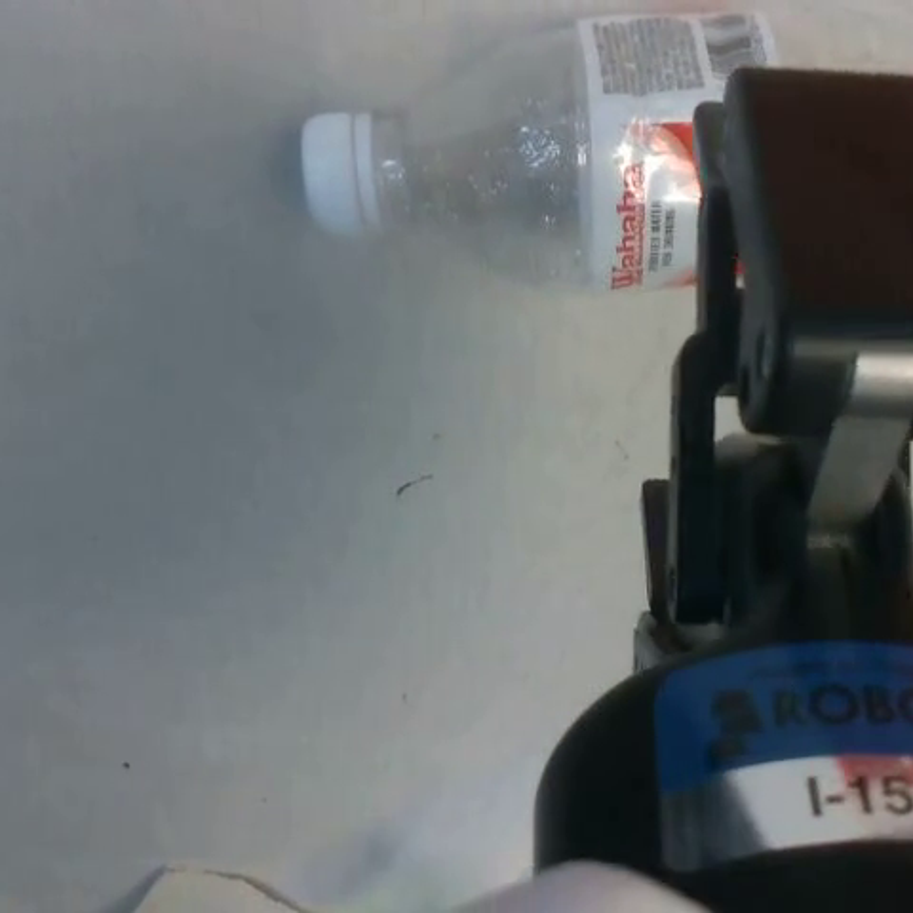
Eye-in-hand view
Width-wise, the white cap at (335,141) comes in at 0.018 meters.
